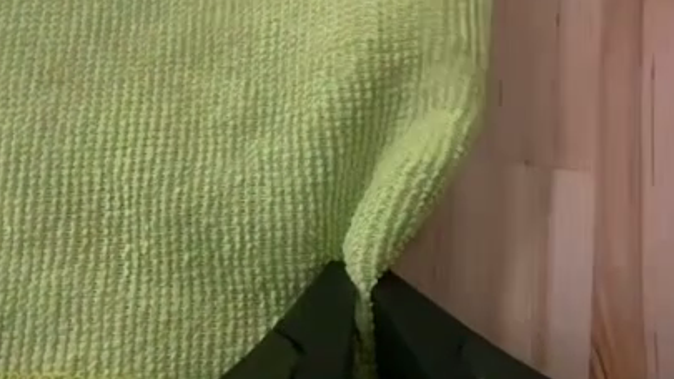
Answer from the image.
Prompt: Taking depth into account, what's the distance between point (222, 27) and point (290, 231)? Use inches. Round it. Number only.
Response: 2

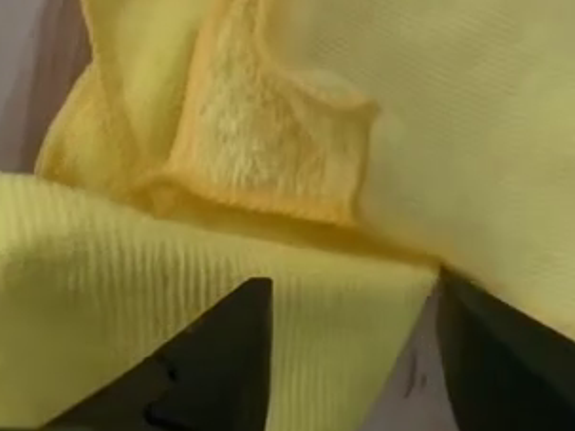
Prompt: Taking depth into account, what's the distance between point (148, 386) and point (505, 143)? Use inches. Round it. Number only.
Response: 5

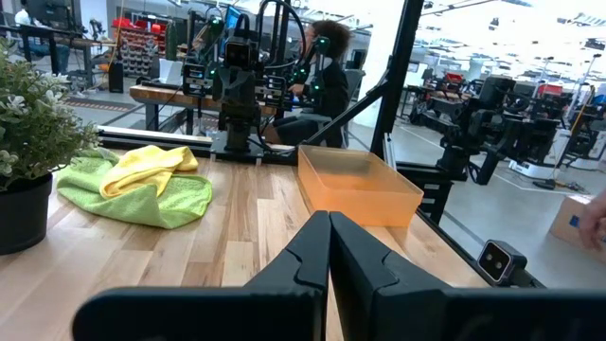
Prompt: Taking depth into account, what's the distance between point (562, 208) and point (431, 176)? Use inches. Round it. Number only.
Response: 114

